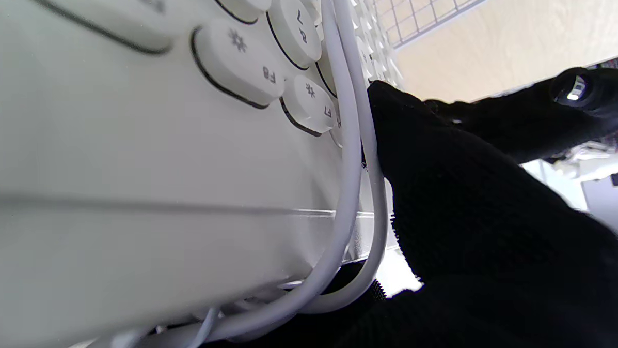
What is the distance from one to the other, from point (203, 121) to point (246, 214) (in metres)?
0.02

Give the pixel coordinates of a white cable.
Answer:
[347, 156]

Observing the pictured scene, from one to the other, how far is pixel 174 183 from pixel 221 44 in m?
0.03

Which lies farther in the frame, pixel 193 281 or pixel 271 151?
pixel 271 151

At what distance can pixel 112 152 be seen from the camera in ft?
0.16

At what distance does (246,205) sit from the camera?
6.6 centimetres

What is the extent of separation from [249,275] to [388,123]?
0.06 metres

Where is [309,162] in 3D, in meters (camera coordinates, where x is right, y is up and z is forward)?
(0.000, 0.004, 0.089)

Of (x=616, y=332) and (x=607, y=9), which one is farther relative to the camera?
(x=607, y=9)

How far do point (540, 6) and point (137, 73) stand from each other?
613mm

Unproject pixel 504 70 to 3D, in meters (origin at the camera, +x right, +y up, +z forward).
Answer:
(0.482, 0.255, 0.692)

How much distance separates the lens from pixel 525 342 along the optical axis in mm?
48

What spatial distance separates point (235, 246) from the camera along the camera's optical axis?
0.06m

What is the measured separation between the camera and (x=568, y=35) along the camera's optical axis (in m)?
0.55

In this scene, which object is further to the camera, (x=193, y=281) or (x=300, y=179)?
(x=300, y=179)

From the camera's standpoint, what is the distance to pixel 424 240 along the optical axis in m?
0.07

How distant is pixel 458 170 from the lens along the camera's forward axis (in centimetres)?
6.4

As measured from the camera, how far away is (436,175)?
0.07 m
